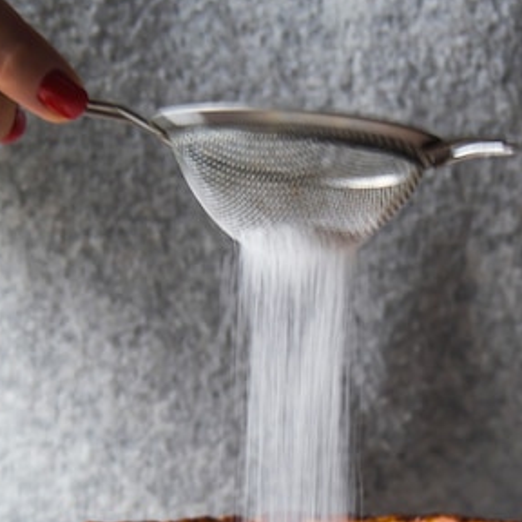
From the lens, the sieve at pixel (298, 165) is about 51.9 cm away.
